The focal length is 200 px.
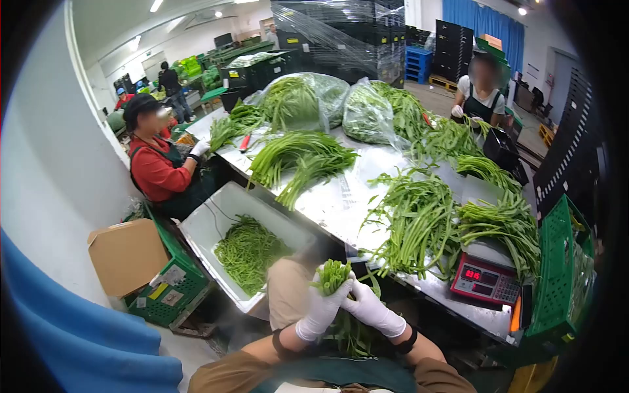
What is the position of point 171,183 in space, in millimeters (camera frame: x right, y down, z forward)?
(-633, -50, 810)

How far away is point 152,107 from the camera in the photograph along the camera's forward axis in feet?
2.454

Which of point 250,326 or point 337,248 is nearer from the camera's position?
point 337,248

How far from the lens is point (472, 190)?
66.4 centimetres

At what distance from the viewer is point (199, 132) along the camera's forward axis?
1322 mm

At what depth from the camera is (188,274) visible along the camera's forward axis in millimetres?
771

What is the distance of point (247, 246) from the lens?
3.817 ft

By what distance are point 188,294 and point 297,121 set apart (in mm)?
1079

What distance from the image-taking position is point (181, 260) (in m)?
0.727

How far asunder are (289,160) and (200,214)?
0.621 meters

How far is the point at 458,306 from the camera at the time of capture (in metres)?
0.379

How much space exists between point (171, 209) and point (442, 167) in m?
1.519

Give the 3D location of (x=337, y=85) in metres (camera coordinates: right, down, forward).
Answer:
(0.182, -0.589, 0.971)

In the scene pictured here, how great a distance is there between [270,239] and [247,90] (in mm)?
1068

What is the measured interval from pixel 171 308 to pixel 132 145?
0.857 meters

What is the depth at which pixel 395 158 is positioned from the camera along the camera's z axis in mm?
812

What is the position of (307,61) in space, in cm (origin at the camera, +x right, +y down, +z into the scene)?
(3.8, -121.4, 156.1)

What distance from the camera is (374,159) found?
0.792 metres

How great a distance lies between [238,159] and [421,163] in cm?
87.4
